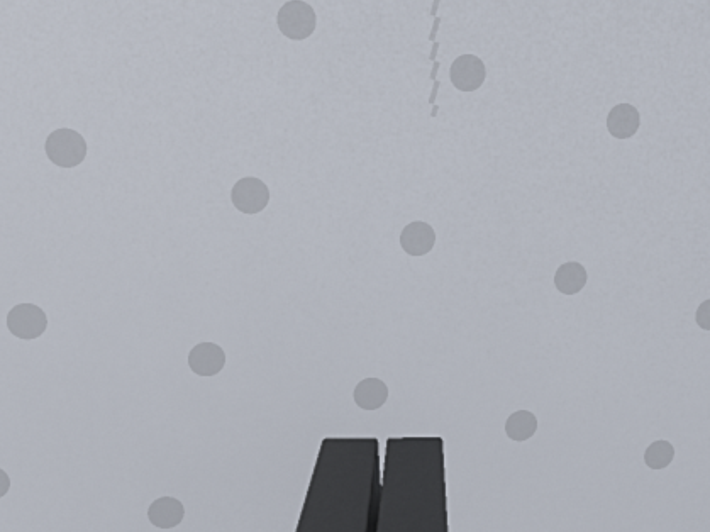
Looking at this photo, what's the depth of pixel (72,363)? A rough figure will do. roughly 12 centimeters
What's the z-distance of pixel (549,107) from the camera? A rough figure will do. roughly 12 centimeters
If you stretched a string from pixel (72,363) straight to pixel (600,278), how long would it be? A rough figure will do. roughly 6 centimeters
At what distance from the camera does pixel (221,470) appear? A rough figure will do. roughly 13 centimeters
